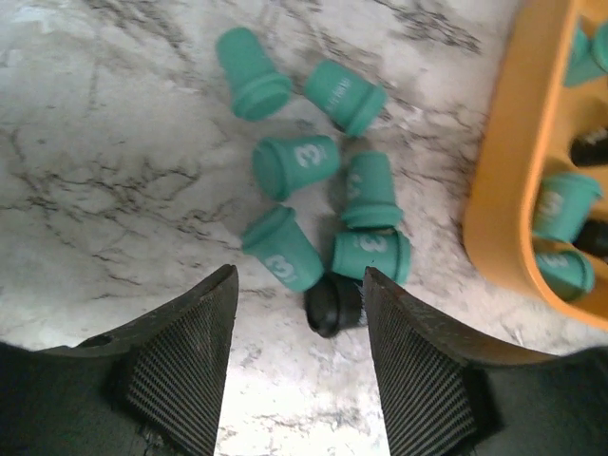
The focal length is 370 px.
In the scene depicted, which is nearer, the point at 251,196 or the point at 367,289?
the point at 367,289

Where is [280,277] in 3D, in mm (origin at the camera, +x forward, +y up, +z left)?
(202, -26, 12)

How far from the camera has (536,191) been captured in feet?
0.885

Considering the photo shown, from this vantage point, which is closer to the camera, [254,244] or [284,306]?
[254,244]

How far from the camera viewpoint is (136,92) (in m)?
0.207

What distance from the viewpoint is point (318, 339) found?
227 mm

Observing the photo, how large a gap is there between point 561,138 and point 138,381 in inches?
12.65

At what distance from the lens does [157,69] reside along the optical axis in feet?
0.688

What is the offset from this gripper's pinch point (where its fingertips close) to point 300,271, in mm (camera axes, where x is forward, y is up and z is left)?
(50, -4, -5)

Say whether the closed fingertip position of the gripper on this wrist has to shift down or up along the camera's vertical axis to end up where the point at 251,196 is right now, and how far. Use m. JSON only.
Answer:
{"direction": "up", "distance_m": 0.038}

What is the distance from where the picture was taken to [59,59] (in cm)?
19.8

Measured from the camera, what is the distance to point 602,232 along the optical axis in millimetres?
253

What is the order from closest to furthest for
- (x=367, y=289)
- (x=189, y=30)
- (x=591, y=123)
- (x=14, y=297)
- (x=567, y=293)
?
(x=367, y=289), (x=14, y=297), (x=189, y=30), (x=567, y=293), (x=591, y=123)

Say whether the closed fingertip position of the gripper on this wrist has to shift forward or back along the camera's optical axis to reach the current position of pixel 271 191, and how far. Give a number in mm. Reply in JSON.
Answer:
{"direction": "forward", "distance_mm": 50}

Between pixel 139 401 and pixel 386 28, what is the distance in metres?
0.260

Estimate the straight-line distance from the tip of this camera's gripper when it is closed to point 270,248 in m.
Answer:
0.044

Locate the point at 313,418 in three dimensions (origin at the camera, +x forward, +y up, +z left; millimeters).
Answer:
(225, -115, -6)

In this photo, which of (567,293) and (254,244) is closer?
(254,244)

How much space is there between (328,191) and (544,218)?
152 millimetres

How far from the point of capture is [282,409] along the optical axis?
8.68 inches

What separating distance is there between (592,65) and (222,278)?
11.08 inches

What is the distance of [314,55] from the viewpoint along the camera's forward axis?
233 mm

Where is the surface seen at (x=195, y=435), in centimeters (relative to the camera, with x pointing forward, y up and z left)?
(9.3, -5.2, 2.7)

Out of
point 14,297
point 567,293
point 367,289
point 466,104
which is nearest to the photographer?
point 367,289

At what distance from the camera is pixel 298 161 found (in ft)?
0.643

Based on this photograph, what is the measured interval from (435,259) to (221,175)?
0.490 feet

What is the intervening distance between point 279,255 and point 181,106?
0.103 meters
